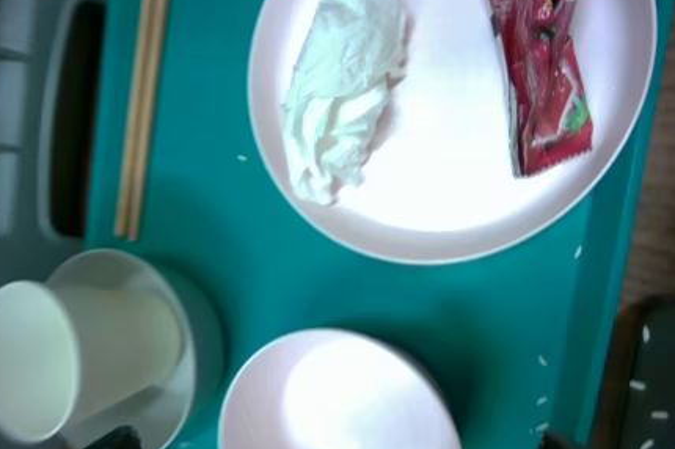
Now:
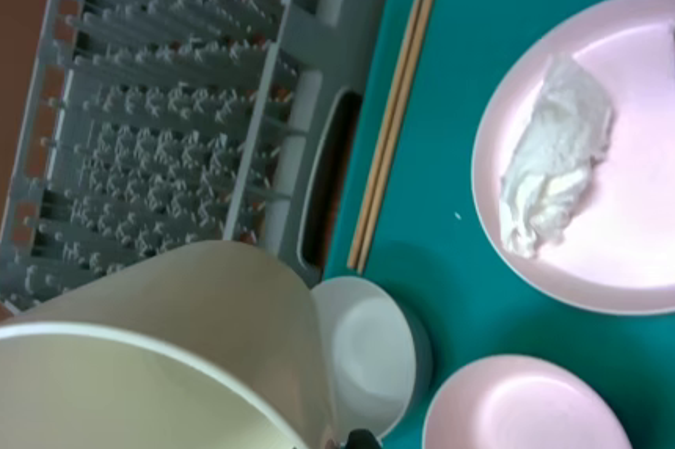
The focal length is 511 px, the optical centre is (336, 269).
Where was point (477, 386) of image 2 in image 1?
[279, 372]
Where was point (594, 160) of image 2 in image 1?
[390, 79]
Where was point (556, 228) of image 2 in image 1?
[353, 165]
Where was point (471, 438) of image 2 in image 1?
[281, 431]
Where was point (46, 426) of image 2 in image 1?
out of view
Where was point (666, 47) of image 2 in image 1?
out of view
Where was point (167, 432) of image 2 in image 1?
out of view
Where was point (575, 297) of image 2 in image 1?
[381, 248]
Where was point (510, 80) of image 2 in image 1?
out of view
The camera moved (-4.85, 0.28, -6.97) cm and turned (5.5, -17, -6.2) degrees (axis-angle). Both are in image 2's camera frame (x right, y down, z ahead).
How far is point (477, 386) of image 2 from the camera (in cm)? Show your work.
Same point in image 1: (279, 372)
Lens distortion: small
Without the rotation = (279, 372) rotated by (-5.5, 17, 6.2) degrees = (418, 427)
Shift in x = 418 - 477 = -59 px
Pixels from centre = 418 - 336 = 82 px
Depth = (focal length * move right - pixels from centre * move ahead) / shift = (511 * (-4.85) - 82 * (-6.97)) / (-59) = (-2478.35 - (-571.54)) / (-59) = -1906.81 / (-59) = 32.3 cm
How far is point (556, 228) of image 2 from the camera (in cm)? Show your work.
Same point in image 1: (353, 165)
Lens distortion: small
Without the rotation = (353, 165) rotated by (-5.5, 17, 6.2) degrees = (519, 222)
Shift in x = 519 - 556 = -37 px
Pixels from centre = 519 - 336 = 183 px
Depth = (focal length * move right - pixels from centre * move ahead) / shift = (511 * (-4.85) - 183 * (-6.97)) / (-37) = (-2478.35 - (-1275.51)) / (-37) = -1202.84 / (-37) = 32.5 cm
